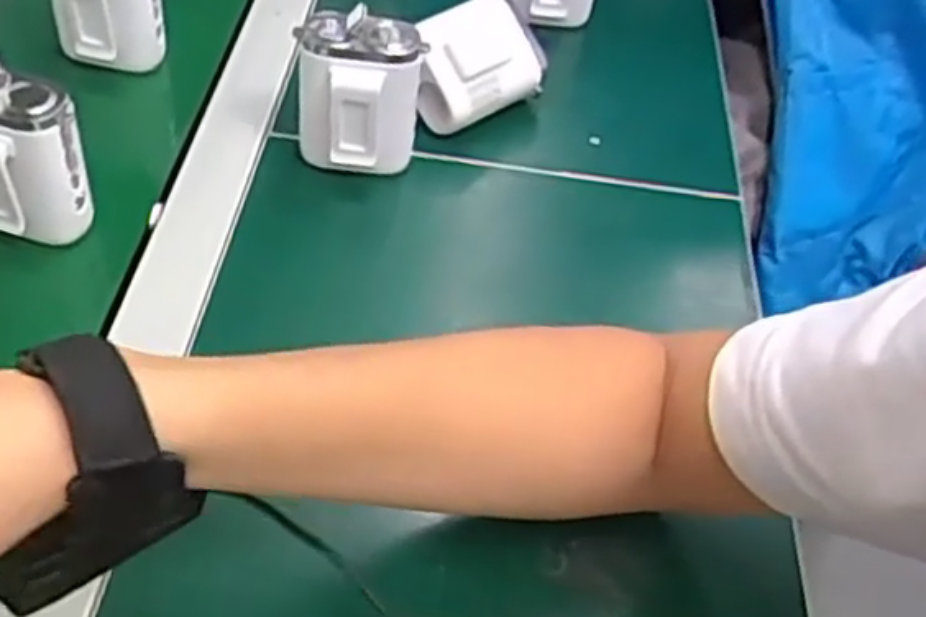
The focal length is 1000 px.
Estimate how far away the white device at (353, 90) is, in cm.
57.4
